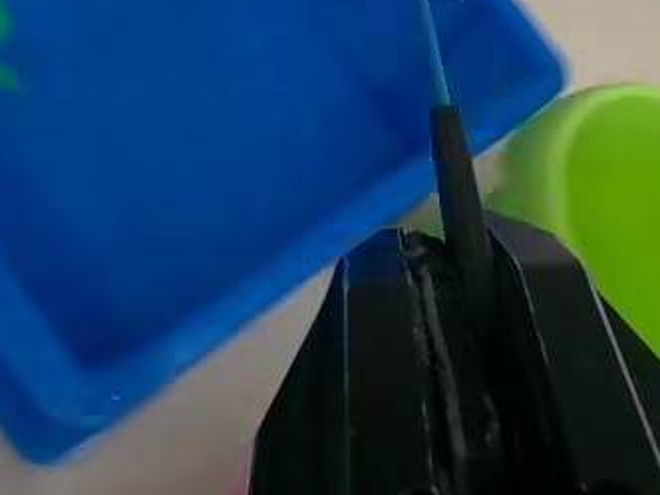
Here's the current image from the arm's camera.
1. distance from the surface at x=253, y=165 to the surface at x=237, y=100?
Just about 2.6 centimetres.
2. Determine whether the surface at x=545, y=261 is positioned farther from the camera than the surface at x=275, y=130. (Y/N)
N.
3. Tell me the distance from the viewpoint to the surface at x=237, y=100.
Somewhere near 28.0 centimetres.
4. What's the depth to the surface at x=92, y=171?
Around 24.7 centimetres.
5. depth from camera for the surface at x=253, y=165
Depth: 27.3 centimetres.
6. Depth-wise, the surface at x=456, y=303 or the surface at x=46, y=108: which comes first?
The surface at x=456, y=303, it seems.
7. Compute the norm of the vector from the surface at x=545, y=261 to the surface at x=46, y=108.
It comes to 21.1 centimetres.
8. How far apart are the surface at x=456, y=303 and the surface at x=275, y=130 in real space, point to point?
My estimate is 21.5 centimetres.
